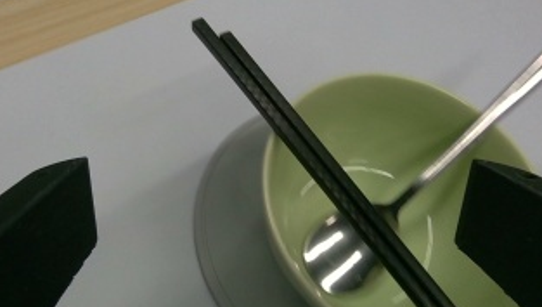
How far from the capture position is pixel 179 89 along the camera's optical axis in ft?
0.806

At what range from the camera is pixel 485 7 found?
0.341 metres

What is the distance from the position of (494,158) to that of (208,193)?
0.470 feet

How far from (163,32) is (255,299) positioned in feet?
0.633

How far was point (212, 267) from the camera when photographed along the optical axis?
190 mm

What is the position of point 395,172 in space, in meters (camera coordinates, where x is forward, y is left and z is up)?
(0.219, -0.070, -0.011)

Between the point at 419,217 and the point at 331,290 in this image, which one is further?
the point at 419,217

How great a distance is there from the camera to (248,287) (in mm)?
189

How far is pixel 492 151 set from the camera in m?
0.184

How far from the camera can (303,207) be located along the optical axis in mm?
204

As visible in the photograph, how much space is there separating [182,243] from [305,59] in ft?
0.519

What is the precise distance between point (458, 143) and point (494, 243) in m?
0.110

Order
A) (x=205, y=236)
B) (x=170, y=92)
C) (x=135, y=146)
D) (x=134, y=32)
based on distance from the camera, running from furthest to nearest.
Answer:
(x=134, y=32) → (x=170, y=92) → (x=135, y=146) → (x=205, y=236)

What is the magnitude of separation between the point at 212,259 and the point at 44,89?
0.153 metres

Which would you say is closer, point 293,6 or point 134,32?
point 134,32

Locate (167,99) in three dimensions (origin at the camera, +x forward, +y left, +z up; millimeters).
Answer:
(240, 68, 35)

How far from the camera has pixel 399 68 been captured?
0.289 meters

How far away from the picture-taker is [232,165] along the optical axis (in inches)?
8.65

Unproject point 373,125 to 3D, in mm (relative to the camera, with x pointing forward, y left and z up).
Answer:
(205, -54, 15)

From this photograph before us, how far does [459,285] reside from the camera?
0.182m

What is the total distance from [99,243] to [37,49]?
0.172 metres

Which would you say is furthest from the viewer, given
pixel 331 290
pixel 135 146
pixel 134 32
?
pixel 134 32

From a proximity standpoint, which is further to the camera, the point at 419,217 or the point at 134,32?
the point at 134,32
